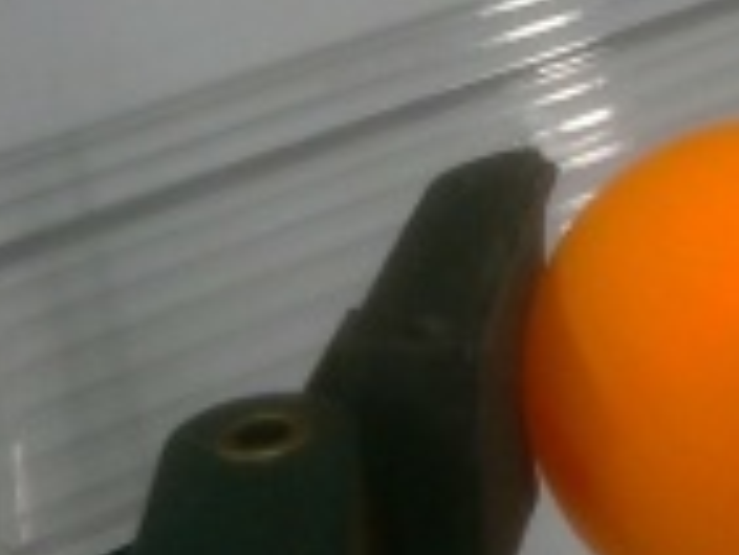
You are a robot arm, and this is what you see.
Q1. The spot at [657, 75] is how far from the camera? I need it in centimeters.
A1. 16.5

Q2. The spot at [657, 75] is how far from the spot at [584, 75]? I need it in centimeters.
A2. 1.3

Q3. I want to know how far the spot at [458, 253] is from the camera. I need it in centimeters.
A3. 8.3

